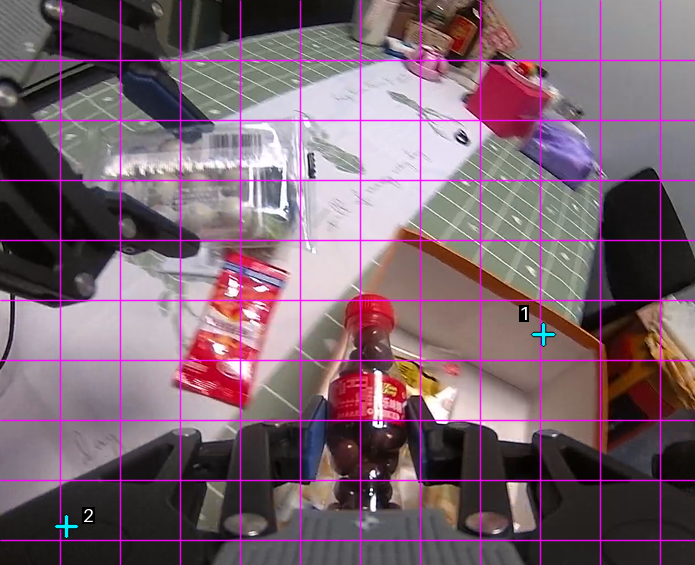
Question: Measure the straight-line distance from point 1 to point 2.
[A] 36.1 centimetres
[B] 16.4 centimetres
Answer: A

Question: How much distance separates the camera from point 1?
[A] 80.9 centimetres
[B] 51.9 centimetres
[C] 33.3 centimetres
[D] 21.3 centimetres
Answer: C

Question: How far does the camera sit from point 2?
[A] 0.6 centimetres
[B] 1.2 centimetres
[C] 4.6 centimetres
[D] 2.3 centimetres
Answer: C

